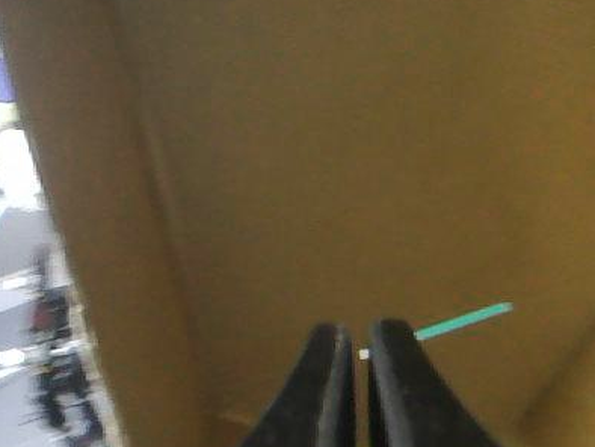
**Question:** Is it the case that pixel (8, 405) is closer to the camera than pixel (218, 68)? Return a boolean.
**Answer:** False

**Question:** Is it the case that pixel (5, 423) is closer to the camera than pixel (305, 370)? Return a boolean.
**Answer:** False

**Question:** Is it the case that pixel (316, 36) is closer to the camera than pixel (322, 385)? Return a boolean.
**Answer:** False

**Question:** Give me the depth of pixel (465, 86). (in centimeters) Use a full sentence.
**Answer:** Relative to the camera, pixel (465, 86) sits at a depth of 23.5 cm.

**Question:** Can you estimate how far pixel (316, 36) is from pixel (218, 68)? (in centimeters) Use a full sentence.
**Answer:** The distance from pixel (218, 68) to pixel (316, 36) is 3.1 cm.

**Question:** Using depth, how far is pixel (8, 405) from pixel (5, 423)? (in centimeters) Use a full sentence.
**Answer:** Pixel (5, 423) lies at a distance from pixel (8, 405) of about 12.1 cm.

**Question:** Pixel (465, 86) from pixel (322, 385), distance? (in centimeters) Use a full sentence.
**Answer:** Measured in 3D, the distance from pixel (465, 86) to pixel (322, 385) is 16.2 cm.

